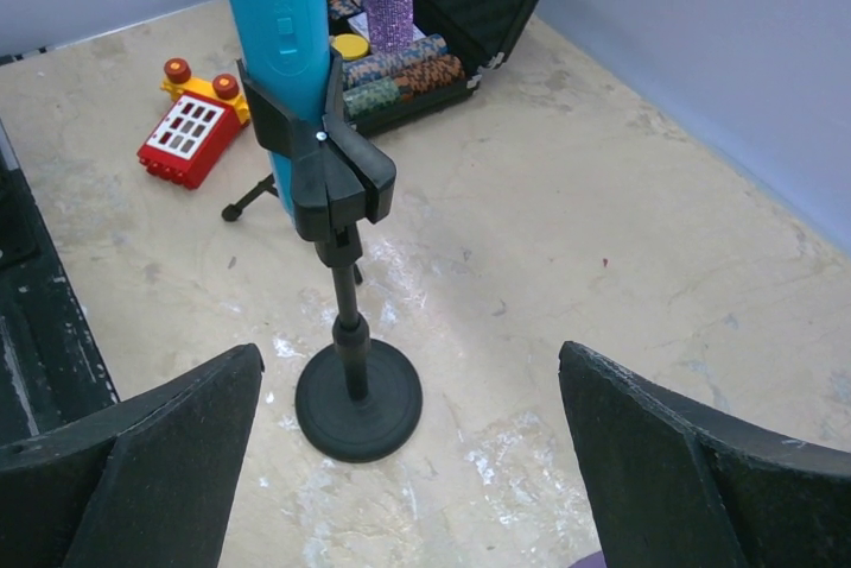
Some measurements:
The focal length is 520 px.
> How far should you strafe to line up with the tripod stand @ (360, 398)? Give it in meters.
left: 0.042 m
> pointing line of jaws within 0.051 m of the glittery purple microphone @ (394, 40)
yes
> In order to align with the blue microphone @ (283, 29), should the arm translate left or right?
left
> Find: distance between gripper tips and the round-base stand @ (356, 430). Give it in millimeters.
294 mm
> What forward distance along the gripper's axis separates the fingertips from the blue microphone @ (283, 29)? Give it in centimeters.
10.7 cm
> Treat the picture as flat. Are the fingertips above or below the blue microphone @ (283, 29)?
below
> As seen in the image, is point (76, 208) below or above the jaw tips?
above
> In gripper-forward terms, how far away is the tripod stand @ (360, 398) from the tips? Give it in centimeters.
15.0 cm
